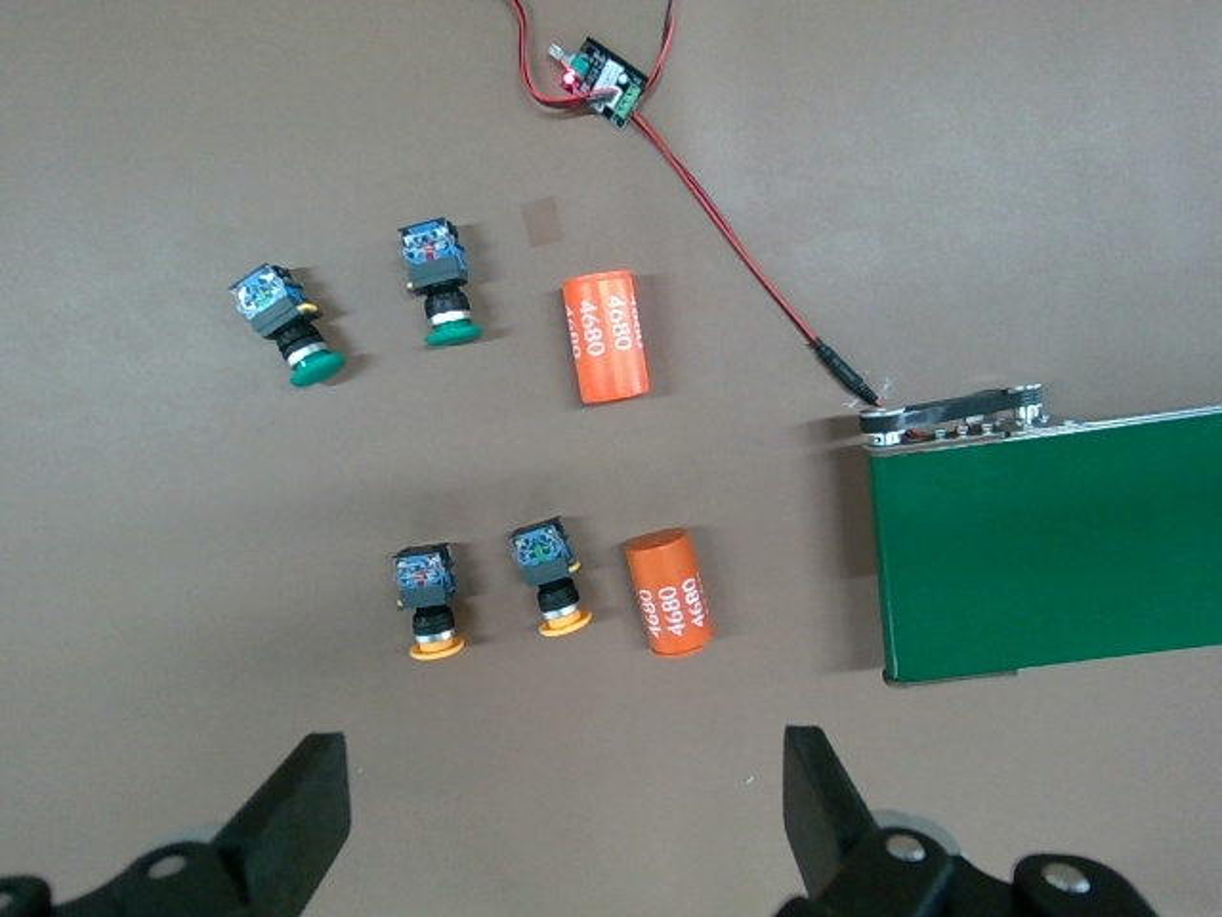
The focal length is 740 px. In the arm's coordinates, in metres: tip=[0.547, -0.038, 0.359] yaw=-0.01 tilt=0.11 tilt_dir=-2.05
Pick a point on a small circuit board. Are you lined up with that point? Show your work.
Small circuit board: at (596, 71)
Going straight down, the gripper lands at: (627, 459)
Error right in the picture ≈ -0.017 m
Error up in the picture ≈ 0.256 m
Picture right, in the arm's axes = (cos(yaw), sin(yaw)) = (cos(-0.01), sin(-0.01)) = (1.000, -0.010)
Picture up, in the arm's axes = (-sin(yaw), cos(yaw)) = (0.010, 1.000)
Move = error right × picture right + error up × picture up = -0.017 × (1.000, -0.010) + 0.256 × (0.010, 1.000) = (-0.014, 0.256) m
Goal = tip + move = (0.547, -0.038) + (-0.014, 0.256) = (0.533, 0.218) m
Length of the move = √((-0.014)² + 0.256²) = 0.256 m
Lined up (within 0.02 m)? 0.256 ≥ 0.02, so no
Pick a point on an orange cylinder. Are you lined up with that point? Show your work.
Orange cylinder: at (600, 300)
Going straight down, the gripper lands at: (627, 459)
Error right in the picture ≈ -0.014 m
Error up in the picture ≈ 0.110 m
Picture right, in the arm's axes = (cos(yaw), sin(yaw)) = (cos(-0.01), sin(-0.01)) = (1.000, -0.010)
Picture up, in the arm's axes = (-sin(yaw), cos(yaw)) = (0.010, 1.000)
Move = error right × picture right + error up × picture up = -0.014 × (1.000, -0.010) + 0.110 × (0.010, 1.000) = (-0.013, 0.110) m
Goal = tip + move = (0.547, -0.038) + (-0.013, 0.110) = (0.534, 0.072) m
Length of the move = √((-0.013)² + 0.110²) = 0.111 m
Lined up (within 0.02 m)? 0.111 ≥ 0.02, so no
